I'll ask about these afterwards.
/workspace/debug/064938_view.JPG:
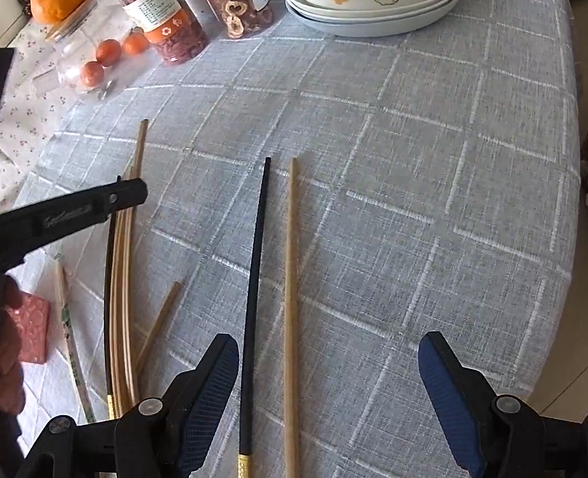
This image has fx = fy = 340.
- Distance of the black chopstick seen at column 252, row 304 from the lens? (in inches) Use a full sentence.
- Relative to the camera, the black chopstick seen at column 252, row 304 sits at a depth of 8.1 inches.
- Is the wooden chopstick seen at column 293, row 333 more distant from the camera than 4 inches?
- Yes.
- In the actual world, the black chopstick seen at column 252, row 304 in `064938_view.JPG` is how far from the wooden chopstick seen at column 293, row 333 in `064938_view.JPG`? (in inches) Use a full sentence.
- The wooden chopstick seen at column 293, row 333 in `064938_view.JPG` lies at a distance from the black chopstick seen at column 252, row 304 in `064938_view.JPG` of about 1.3 inches.
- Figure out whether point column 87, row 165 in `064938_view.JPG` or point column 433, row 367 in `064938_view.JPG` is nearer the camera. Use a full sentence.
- Between point column 433, row 367 in `064938_view.JPG` and point column 87, row 165 in `064938_view.JPG`, the one that comes first in depth is point column 433, row 367 in `064938_view.JPG`.
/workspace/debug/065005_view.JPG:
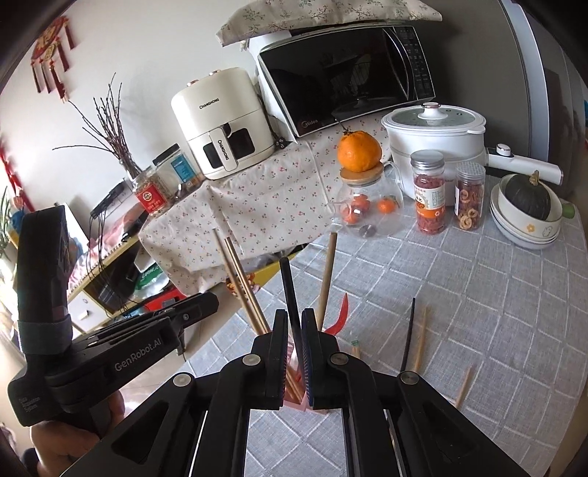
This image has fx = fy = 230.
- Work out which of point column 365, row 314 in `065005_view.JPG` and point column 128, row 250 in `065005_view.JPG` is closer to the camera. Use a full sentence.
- Weighing point column 365, row 314 in `065005_view.JPG` against point column 128, row 250 in `065005_view.JPG` for camera distance, the nearer is point column 365, row 314 in `065005_view.JPG`.
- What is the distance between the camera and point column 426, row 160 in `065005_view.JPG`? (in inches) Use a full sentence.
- The distance from the camera to point column 426, row 160 in `065005_view.JPG` is 11.1 inches.
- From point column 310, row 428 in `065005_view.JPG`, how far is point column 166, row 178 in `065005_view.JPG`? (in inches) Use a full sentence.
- Going straight from point column 310, row 428 in `065005_view.JPG` to point column 166, row 178 in `065005_view.JPG` covers 27.0 inches.
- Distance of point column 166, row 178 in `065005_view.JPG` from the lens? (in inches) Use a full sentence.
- By my estimate, point column 166, row 178 in `065005_view.JPG` is 21.9 inches from the camera.
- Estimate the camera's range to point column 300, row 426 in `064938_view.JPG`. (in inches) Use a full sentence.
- Relative to the camera, point column 300, row 426 in `064938_view.JPG` sits at a depth of 6.8 inches.
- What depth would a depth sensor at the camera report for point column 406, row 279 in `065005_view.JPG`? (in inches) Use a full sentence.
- The distance from the camera to point column 406, row 279 in `065005_view.JPG` is 13.0 inches.
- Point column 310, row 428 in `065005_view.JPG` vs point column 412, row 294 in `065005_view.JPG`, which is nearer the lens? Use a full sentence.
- Comparing how far point column 310, row 428 in `065005_view.JPG` and point column 412, row 294 in `065005_view.JPG` are from the camera, the nearer is point column 310, row 428 in `065005_view.JPG`.
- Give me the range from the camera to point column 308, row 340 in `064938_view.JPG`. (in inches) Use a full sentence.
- Relative to the camera, point column 308, row 340 in `064938_view.JPG` sits at a depth of 7.5 inches.
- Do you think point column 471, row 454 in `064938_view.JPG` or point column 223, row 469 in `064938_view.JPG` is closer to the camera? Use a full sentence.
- Looking at point column 471, row 454 in `064938_view.JPG` and point column 223, row 469 in `064938_view.JPG`, the camera sits closer to point column 471, row 454 in `064938_view.JPG`.
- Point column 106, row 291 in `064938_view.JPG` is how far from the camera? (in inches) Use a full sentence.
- The camera sees point column 106, row 291 in `064938_view.JPG` at a depth of 9.7 inches.
